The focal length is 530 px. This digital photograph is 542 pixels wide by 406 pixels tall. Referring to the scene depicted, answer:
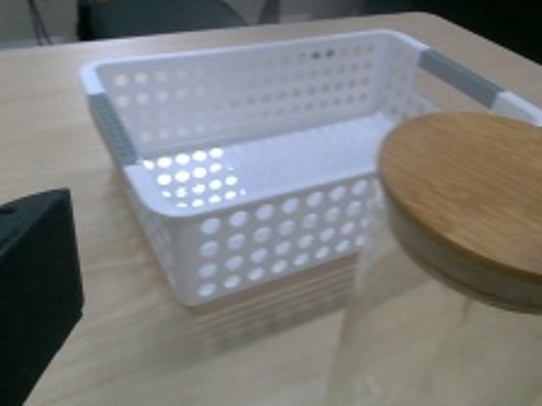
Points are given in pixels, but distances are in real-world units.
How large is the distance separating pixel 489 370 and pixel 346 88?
1.141 feet

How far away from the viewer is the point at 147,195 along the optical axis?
23.5 cm

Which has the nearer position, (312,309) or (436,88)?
(312,309)

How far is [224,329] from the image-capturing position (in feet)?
0.905

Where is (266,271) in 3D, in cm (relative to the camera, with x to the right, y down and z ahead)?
(-0.3, 3.6, 28.6)

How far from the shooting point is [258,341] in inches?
10.68

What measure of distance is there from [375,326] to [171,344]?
0.149 m

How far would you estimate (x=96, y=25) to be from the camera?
1114 millimetres

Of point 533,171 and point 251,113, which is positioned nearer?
point 533,171

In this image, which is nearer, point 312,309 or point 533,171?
point 533,171

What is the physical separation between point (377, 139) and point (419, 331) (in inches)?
12.78

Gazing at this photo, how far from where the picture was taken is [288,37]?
2.072 ft

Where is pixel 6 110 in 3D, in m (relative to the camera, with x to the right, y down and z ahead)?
(-0.217, -0.076, 0.428)

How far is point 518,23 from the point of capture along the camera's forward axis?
46.44 inches

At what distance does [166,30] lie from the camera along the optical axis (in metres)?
1.151

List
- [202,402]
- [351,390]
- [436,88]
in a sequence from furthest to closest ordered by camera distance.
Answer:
[436,88]
[202,402]
[351,390]

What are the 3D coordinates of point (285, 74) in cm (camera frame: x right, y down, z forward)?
(1.1, -10.1, 40.9)

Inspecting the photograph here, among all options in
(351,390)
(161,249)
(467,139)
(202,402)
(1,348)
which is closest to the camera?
(1,348)

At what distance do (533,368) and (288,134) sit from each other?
0.329m

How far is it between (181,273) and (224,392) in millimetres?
59

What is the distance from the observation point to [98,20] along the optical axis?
1148 millimetres

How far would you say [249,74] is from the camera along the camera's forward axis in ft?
1.292

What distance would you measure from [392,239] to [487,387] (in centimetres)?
4.2
